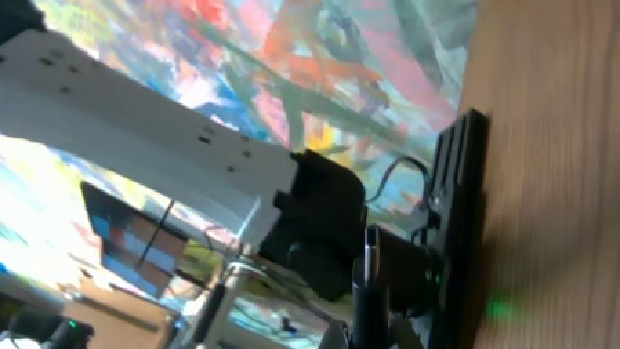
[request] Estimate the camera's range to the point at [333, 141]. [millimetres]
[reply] 1216 mm
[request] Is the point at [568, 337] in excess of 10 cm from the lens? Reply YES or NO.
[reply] YES
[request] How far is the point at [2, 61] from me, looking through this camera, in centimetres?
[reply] 29.0 cm
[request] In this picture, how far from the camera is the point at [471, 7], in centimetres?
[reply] 77.5 cm
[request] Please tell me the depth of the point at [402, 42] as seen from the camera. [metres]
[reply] 0.885 m
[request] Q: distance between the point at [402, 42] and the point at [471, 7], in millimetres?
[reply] 153 mm
